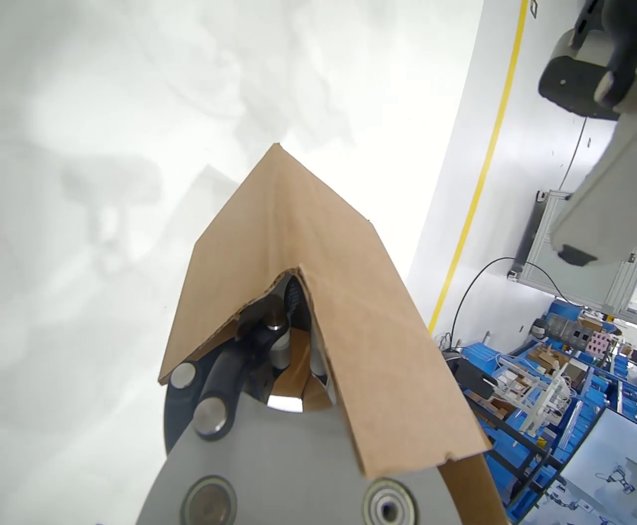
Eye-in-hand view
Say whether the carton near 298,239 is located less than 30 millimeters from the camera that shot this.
no
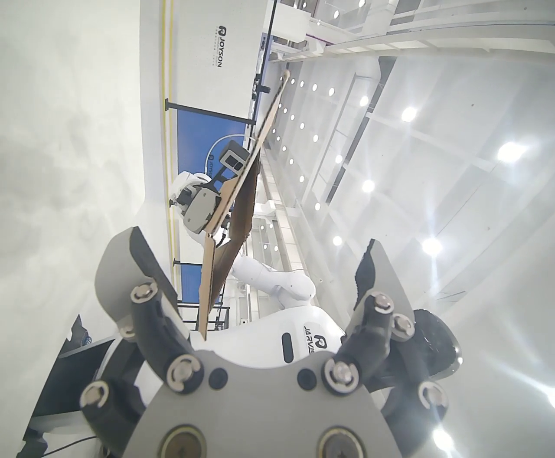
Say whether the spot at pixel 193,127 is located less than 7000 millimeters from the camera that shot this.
yes
